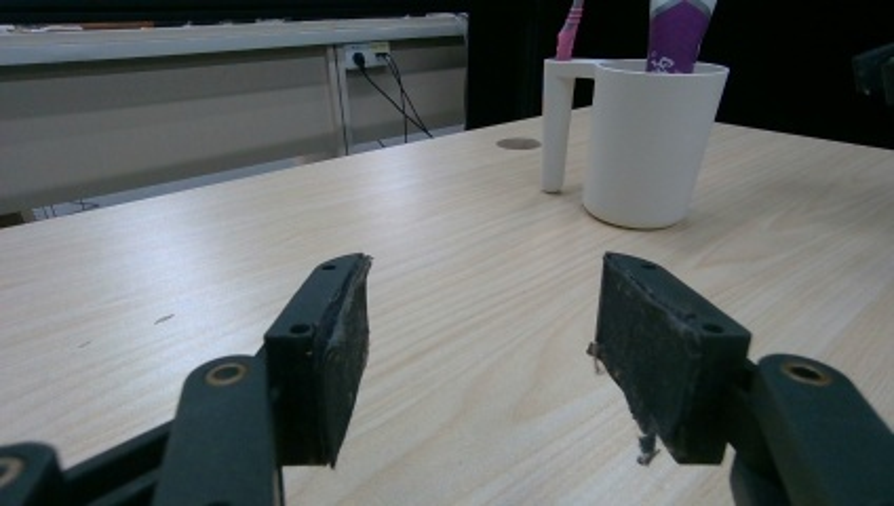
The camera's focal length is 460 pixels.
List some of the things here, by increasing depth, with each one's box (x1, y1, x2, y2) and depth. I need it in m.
1. purple toothpaste tube: [647, 0, 717, 74]; 0.265 m
2. white plastic cup: [542, 59, 730, 230]; 0.268 m
3. pink toothbrush: [555, 0, 584, 61]; 0.313 m
4. white power outlet: [344, 42, 390, 70]; 1.516 m

